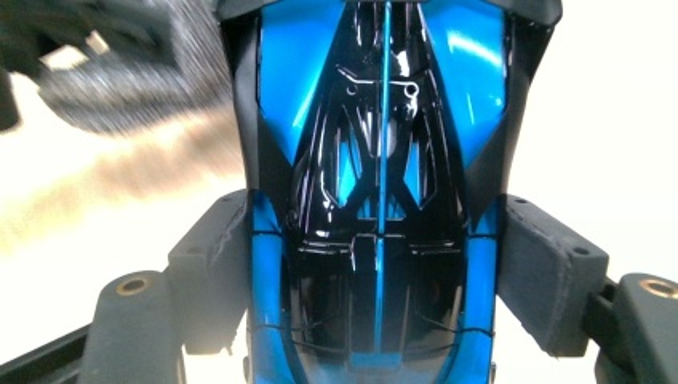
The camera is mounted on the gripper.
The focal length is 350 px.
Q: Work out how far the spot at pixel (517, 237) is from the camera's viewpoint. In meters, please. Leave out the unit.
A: 0.079
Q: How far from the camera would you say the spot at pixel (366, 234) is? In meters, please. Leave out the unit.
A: 0.078
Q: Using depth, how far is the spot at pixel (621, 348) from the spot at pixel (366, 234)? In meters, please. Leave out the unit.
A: 0.050
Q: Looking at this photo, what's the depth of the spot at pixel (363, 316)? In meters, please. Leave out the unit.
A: 0.079
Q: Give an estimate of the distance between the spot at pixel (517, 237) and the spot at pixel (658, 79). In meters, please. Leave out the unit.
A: 0.185
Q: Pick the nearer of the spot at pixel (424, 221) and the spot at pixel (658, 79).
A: spot at pixel (424, 221)
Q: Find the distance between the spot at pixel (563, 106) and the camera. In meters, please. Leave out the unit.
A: 0.190
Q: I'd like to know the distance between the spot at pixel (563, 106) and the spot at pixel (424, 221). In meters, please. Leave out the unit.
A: 0.162
